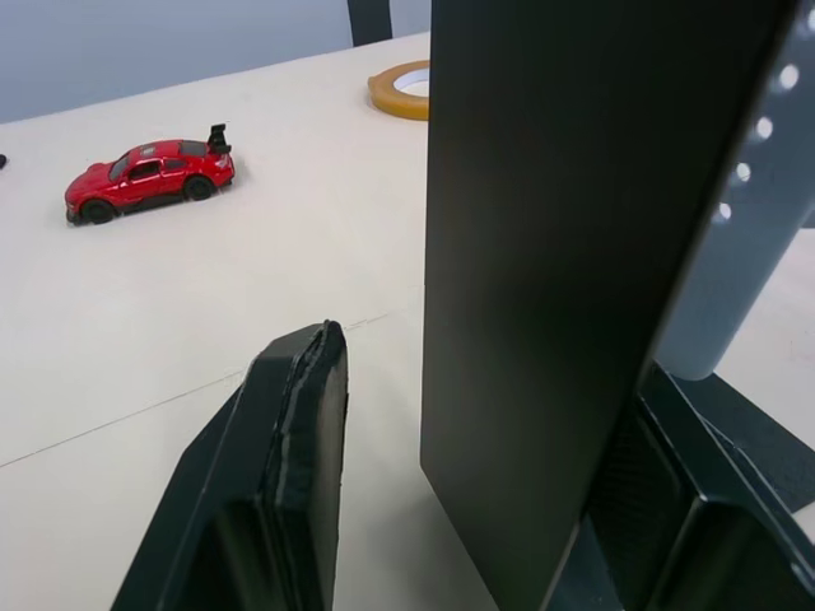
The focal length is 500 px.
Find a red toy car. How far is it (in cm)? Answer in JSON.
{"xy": [168, 171], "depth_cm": 30.5}
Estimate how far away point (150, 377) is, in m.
0.202
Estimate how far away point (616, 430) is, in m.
0.065
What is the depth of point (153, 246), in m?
0.278
